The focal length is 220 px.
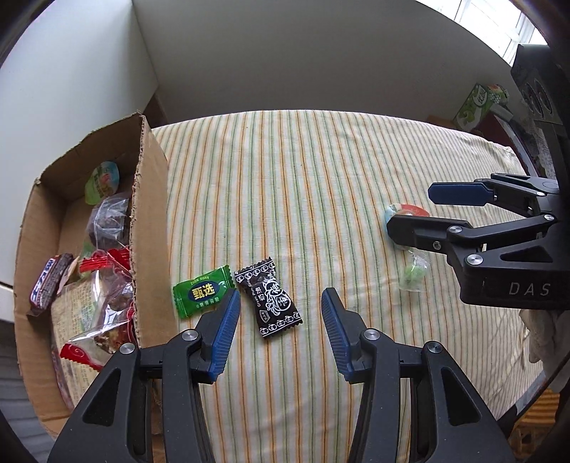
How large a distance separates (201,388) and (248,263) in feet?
0.32

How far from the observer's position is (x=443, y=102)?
53.2 cm

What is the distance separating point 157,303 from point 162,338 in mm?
20

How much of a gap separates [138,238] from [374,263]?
15.7 centimetres

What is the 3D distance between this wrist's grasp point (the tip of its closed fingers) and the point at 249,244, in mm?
45

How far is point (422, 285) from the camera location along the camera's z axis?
147 millimetres

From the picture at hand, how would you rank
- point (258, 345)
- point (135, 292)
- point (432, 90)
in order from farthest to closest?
point (432, 90) → point (258, 345) → point (135, 292)

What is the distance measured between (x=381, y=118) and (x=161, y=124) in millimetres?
656

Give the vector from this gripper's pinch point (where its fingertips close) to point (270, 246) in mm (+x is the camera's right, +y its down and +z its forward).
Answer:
(-7, -27, 27)

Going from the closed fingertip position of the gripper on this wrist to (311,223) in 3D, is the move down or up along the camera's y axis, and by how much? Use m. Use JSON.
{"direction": "up", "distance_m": 0.044}

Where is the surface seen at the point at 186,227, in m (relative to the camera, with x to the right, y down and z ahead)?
(-0.074, -0.007, 0.161)

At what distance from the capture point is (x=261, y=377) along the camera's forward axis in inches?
4.81

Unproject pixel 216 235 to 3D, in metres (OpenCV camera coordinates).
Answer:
(-0.048, 0.000, 0.159)

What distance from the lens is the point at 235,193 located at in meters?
0.17

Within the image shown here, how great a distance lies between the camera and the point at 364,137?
0.20 m

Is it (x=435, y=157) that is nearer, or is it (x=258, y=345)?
(x=258, y=345)

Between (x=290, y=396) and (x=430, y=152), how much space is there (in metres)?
0.28

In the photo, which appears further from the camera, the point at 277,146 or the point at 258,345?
the point at 277,146

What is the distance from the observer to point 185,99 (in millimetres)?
530

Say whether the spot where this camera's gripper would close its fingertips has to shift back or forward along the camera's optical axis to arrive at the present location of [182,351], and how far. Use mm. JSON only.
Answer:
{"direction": "back", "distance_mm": 67}

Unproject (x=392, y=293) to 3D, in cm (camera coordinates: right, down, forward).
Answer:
(8.4, 4.3, 14.5)

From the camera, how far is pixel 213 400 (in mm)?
113

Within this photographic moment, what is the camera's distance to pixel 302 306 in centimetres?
14.2

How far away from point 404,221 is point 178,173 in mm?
188

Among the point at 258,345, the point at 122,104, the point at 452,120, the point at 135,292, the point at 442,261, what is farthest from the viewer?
the point at 452,120

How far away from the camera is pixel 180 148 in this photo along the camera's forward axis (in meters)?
0.19

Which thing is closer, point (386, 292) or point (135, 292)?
point (135, 292)
